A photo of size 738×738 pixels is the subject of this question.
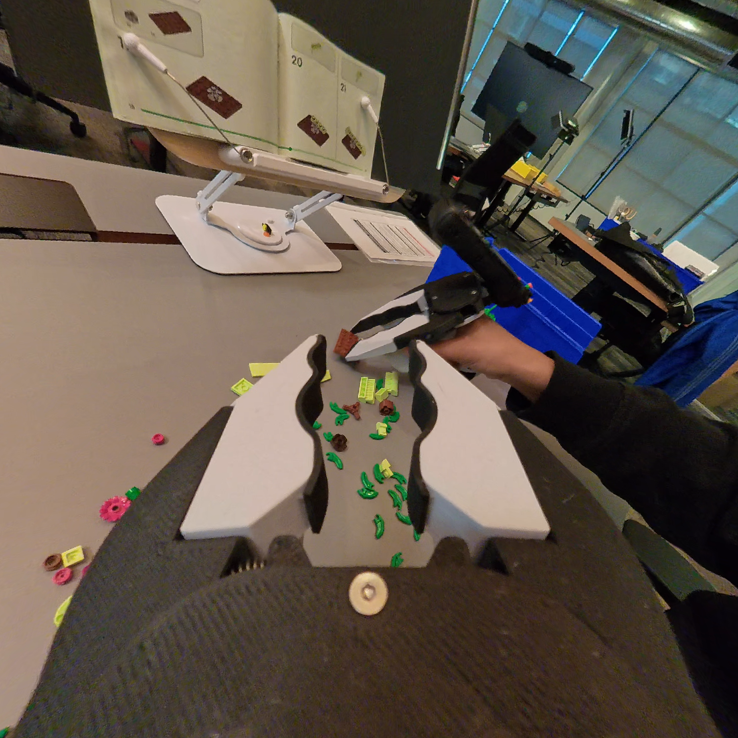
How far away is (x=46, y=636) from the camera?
15.9 cm

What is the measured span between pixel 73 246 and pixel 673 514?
65.0 centimetres

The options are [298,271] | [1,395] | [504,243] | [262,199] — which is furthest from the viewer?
[504,243]

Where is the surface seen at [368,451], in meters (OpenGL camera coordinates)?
(0.000, -0.080, -0.315)

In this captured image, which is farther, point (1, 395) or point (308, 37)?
point (308, 37)

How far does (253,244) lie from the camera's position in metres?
0.451

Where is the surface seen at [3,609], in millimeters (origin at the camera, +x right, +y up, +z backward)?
(-178, -117, -159)

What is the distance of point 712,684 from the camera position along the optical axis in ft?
0.868

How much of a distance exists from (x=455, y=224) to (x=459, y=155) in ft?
8.795

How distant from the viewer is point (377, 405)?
1.188 feet

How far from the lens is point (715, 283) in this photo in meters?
4.847

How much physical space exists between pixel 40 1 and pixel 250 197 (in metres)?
0.359

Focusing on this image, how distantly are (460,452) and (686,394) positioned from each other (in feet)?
7.746

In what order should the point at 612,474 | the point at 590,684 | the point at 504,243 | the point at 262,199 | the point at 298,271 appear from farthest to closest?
1. the point at 504,243
2. the point at 262,199
3. the point at 298,271
4. the point at 612,474
5. the point at 590,684

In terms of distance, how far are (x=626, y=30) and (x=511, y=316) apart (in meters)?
7.478

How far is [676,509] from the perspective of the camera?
31.1cm

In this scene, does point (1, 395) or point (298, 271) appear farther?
point (298, 271)

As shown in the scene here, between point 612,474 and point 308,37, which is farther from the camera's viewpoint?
point 612,474

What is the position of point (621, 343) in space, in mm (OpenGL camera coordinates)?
(1508, 154, -1904)

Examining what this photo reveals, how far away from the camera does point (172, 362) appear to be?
28.8 centimetres

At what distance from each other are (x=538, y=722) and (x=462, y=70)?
1.976 ft

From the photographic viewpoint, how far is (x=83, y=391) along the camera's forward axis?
241 millimetres

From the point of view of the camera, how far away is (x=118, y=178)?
0.427 metres
